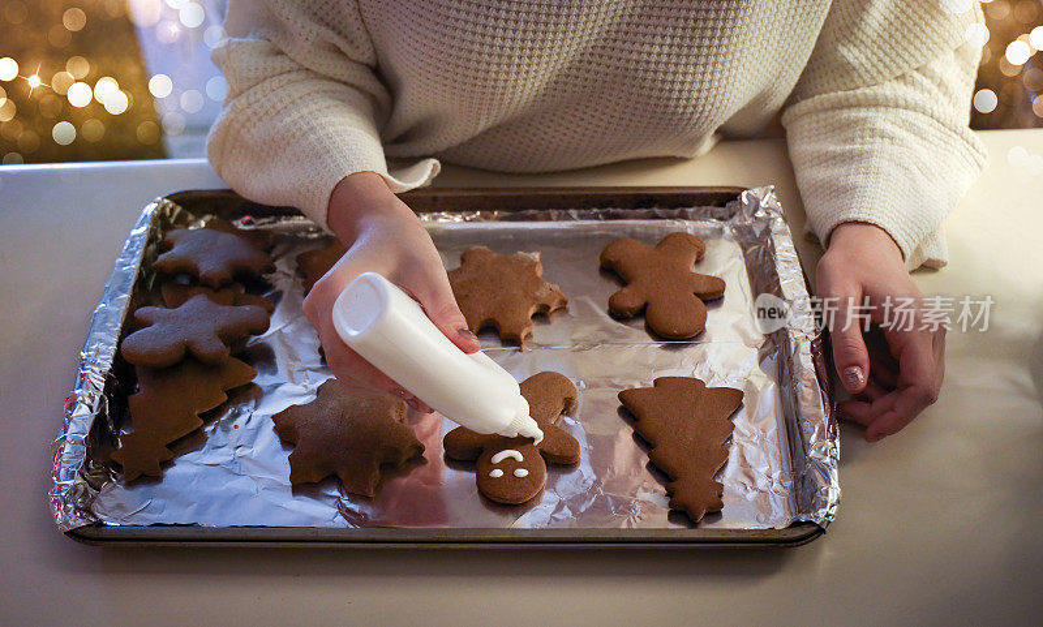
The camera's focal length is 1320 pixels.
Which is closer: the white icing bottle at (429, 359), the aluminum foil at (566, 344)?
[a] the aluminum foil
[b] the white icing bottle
b
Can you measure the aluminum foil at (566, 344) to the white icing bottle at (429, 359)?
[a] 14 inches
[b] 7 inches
b
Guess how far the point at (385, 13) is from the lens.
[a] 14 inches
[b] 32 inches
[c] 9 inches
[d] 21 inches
b
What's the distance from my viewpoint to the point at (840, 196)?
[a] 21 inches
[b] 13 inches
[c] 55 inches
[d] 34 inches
d
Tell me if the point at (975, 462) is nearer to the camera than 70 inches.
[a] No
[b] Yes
b
